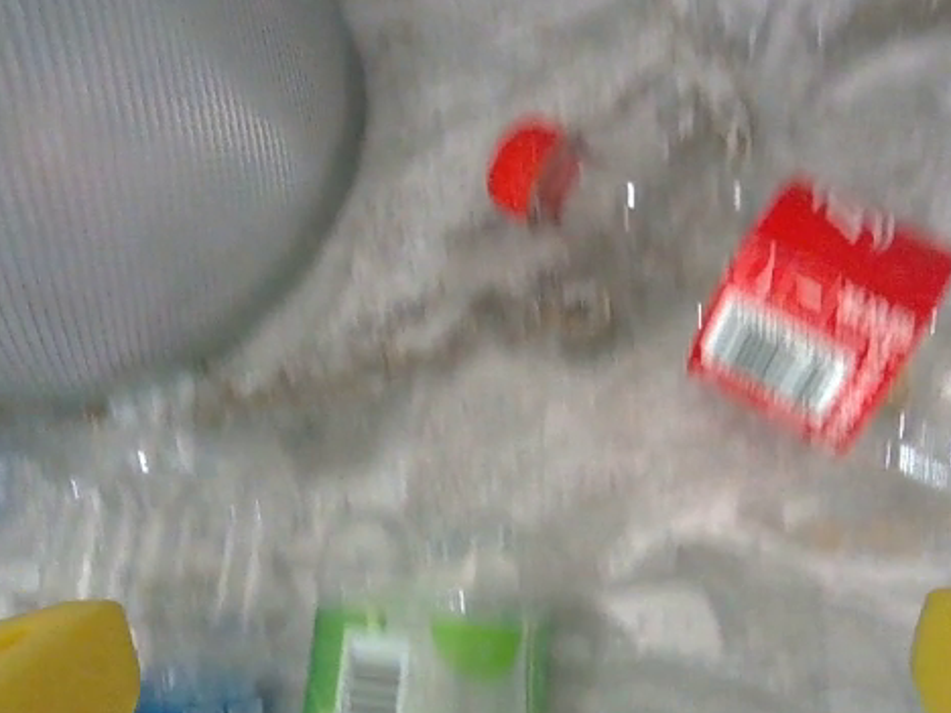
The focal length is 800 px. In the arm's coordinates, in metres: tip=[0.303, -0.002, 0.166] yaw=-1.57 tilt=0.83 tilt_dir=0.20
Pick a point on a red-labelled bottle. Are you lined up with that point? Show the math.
Red-labelled bottle: pixel (819, 317)
Spot straight below the gripper: (639, 636)
Gap right in the picture: about 0.052 m
Gap up in the picture: about 0.068 m
Picture right, in the arm's axes = (cos(yaw), sin(yaw)) = (cos(-1.57), sin(-1.57)) = (0.001, -1.000)
Picture up, in the arm's axes = (-sin(yaw), cos(yaw)) = (1.000, 0.001)
Move = gap right * picture right + gap up * picture up = 0.052 * (0.001, -1.000) + 0.068 * (1.000, 0.001) = (0.068, -0.052) m
Goal = tip + move = (0.303, -0.002) + (0.068, -0.052) = (0.371, -0.054) m
Distance to move = sqrt(0.068^2 + (-0.052)^2) = 0.086 m
Lined up (within 0.02 m)? 0.086 >= 0.02, so no
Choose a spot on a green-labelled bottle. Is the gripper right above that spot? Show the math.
Green-labelled bottle: pixel (423, 699)
Spot straight below the gripper: (639, 636)
Gap right in the picture: about -0.045 m
Gap up in the picture: about -0.013 m
Picture right, in the arm's axes = (cos(yaw), sin(yaw)) = (cos(-1.57), sin(-1.57)) = (0.001, -1.000)
Picture up, in the arm's axes = (-sin(yaw), cos(yaw)) = (1.000, 0.001)
Move = gap right * picture right + gap up * picture up = -0.045 * (0.001, -1.000) + (-0.013) * (1.000, 0.001) = (-0.013, 0.045) m
Goal = tip + move = (0.303, -0.002) + (-0.013, 0.045) = (0.290, 0.043) m
Distance to move = sqrt((-0.013)^2 + 0.045^2) = 0.047 m
Lined up (within 0.02 m)? 0.047 >= 0.02, so no
